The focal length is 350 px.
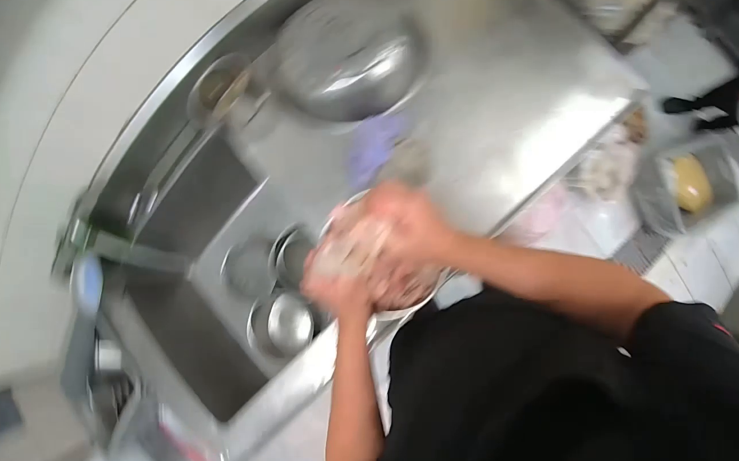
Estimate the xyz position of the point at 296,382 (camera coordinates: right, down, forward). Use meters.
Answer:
(-0.168, 0.317, 0.695)

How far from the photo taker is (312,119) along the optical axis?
0.700 metres

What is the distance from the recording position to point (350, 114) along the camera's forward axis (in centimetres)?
66.3

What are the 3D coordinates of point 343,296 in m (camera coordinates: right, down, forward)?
(-0.034, 0.084, 0.449)

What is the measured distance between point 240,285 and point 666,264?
1.877 m

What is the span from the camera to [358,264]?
0.413 metres

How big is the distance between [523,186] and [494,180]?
0.077m

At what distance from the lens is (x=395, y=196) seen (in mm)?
409

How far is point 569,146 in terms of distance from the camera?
0.780 metres

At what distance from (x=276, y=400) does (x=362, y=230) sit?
0.500m

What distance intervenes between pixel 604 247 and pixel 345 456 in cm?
151.7

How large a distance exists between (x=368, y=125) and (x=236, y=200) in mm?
650

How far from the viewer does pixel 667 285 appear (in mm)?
1309

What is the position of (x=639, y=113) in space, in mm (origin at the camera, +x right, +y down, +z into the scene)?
(1218, -605, 1221)

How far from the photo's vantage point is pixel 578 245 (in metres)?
1.399

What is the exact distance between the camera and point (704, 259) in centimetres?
120.4

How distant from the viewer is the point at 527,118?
725 millimetres

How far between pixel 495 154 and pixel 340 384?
526 millimetres
